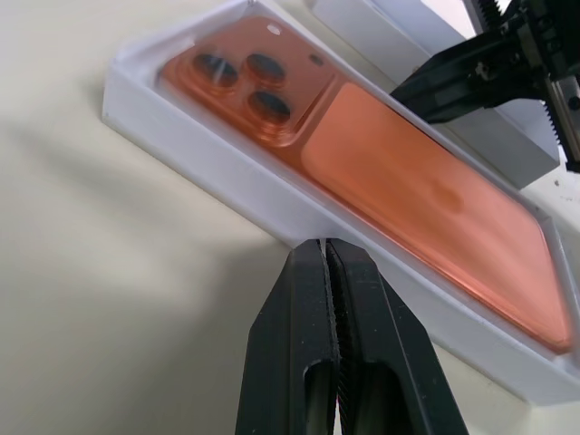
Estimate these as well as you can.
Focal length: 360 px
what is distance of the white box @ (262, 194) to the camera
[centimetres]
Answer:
9.9
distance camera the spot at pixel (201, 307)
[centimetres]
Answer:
8.9
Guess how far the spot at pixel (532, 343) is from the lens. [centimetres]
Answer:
10.4
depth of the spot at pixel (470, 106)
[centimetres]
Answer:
16.7
